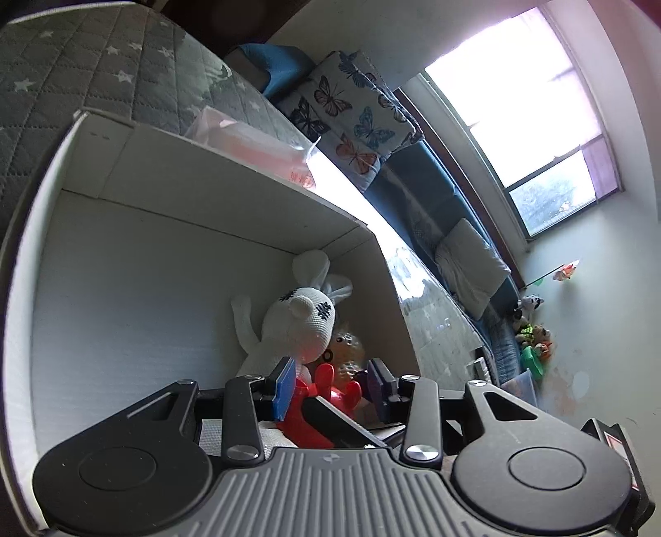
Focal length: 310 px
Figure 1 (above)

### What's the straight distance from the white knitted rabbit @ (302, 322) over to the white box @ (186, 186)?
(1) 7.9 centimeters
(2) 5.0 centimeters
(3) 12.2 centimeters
(3)

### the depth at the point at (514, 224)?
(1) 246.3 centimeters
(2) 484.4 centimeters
(1)

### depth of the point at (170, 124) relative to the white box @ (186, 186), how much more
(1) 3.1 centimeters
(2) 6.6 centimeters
(2)

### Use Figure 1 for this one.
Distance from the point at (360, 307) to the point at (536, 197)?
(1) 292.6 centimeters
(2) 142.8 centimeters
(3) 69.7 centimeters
(1)

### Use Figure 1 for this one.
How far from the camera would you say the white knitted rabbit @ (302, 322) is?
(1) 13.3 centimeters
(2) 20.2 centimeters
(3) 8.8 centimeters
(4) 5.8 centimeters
(2)

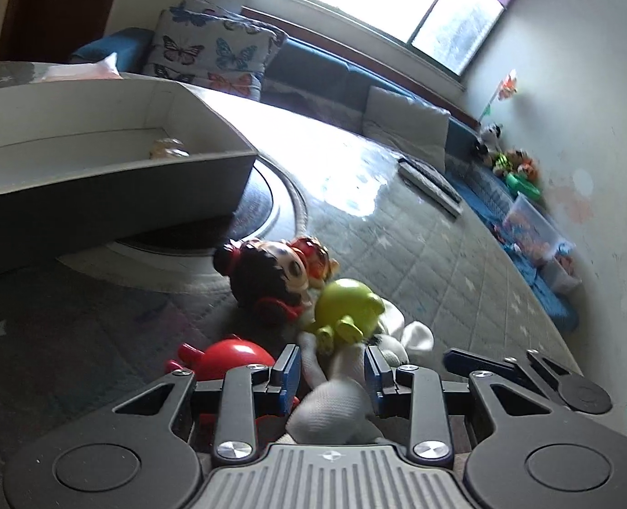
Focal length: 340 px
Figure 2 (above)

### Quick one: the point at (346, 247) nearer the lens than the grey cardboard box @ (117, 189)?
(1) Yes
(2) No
(2)

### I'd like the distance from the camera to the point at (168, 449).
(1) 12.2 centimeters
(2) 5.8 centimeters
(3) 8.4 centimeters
(2)

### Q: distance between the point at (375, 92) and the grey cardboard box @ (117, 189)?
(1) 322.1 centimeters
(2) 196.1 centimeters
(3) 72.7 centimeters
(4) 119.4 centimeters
(2)

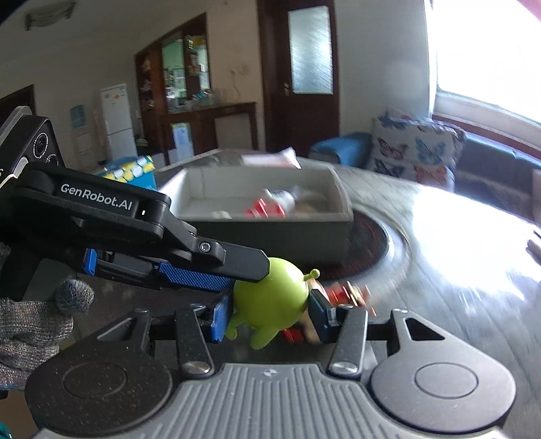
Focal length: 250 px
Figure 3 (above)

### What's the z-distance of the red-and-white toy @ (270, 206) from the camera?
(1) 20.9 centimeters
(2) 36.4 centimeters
(2)

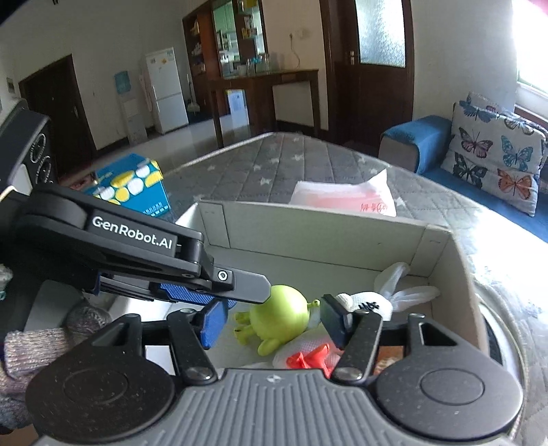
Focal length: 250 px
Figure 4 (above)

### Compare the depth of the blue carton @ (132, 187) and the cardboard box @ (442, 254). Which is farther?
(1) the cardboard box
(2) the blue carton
(2)

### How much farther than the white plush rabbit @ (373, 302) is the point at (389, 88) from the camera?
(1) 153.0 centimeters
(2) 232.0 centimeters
(1)

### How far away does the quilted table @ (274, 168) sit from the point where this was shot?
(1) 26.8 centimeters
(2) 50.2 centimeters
(2)

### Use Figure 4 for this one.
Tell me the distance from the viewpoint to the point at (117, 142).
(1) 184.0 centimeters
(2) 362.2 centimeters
(2)

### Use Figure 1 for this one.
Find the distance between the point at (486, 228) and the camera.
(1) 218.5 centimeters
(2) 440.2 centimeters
(1)

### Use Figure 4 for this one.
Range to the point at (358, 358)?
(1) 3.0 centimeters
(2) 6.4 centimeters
(2)

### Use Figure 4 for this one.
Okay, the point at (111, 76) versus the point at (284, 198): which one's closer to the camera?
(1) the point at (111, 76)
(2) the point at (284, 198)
(2)

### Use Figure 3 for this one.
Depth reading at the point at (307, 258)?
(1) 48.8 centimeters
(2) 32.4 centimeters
(2)

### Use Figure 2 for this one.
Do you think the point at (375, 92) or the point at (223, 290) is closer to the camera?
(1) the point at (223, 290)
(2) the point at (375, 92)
(1)

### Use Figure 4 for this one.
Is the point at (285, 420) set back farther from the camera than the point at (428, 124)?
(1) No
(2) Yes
(1)

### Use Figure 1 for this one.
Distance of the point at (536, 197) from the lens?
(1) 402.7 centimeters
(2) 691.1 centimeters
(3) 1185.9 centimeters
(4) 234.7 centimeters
(4)

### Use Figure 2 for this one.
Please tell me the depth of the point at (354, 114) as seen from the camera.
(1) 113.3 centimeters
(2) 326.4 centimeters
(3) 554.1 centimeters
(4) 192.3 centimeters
(4)

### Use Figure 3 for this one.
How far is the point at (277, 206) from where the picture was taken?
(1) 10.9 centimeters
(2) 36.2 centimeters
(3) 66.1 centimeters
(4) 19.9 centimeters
(2)

